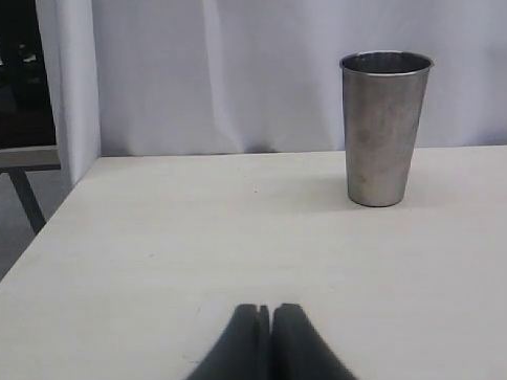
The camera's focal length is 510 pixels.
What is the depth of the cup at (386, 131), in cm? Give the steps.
Real size ≈ 16.2 cm
Endpoints: (386, 51), (386, 206)
Size in the image = 206 − 51 = 155 px
Distance = focal length × real size ÷ size in the image = 510 × 16.2 ÷ 155 = 53.3 cm
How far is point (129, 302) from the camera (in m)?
0.435
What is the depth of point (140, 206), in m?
0.582
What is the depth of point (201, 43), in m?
0.616
